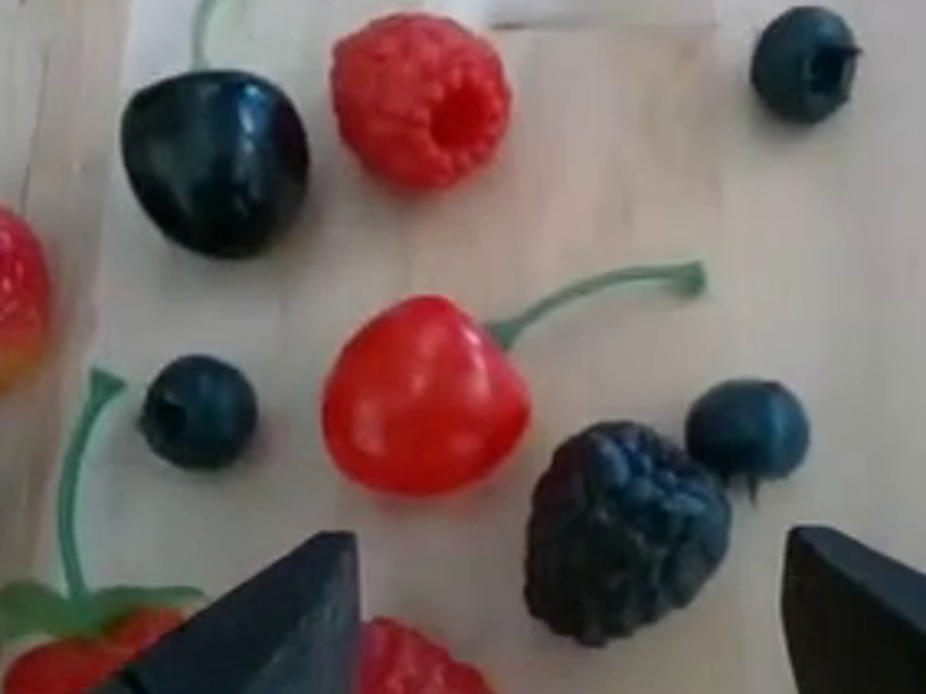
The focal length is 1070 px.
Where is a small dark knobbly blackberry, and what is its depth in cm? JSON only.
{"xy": [626, 505], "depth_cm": 12.2}
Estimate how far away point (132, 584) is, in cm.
14.0
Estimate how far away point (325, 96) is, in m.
0.158
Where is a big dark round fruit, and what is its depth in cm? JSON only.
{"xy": [214, 129], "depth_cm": 13.7}
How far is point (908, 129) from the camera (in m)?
0.151
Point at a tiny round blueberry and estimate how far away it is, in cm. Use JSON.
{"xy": [197, 417], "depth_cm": 13.8}
